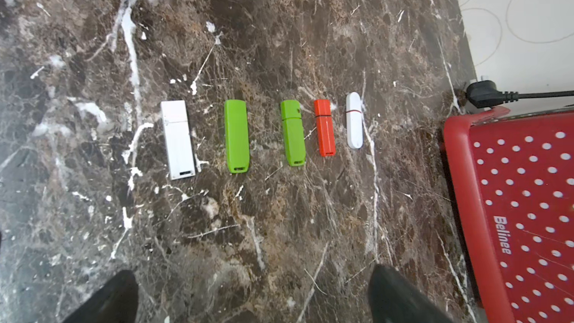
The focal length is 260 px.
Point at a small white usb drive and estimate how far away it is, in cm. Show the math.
Pixel: (181, 163)
Endpoints: (172, 101), (183, 177)
Apparent size = √((183 - 172)² + (177 - 101)²) = 77 px
Actual size ≈ 5.5 cm
Depth = focal length × actual size / apparent size = 260 × 5.5 / 77 = 18.6 cm
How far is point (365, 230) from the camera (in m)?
0.28
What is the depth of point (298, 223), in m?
0.24
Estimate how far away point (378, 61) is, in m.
0.33
